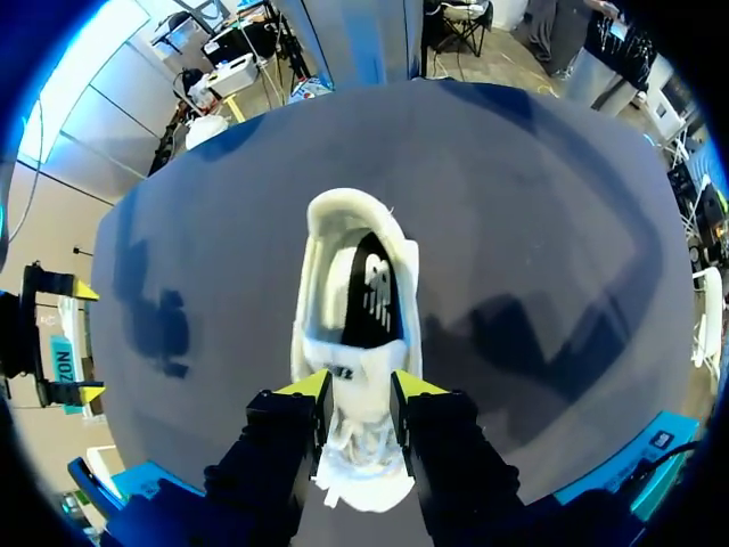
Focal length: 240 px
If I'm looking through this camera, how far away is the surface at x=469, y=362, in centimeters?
21.1cm.
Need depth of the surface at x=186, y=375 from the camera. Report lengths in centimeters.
25.9cm.
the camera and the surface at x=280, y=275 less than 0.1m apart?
No.
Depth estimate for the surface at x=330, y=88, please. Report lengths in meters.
0.609m.
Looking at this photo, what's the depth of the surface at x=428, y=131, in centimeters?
25.3cm.
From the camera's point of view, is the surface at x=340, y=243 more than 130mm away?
Yes.
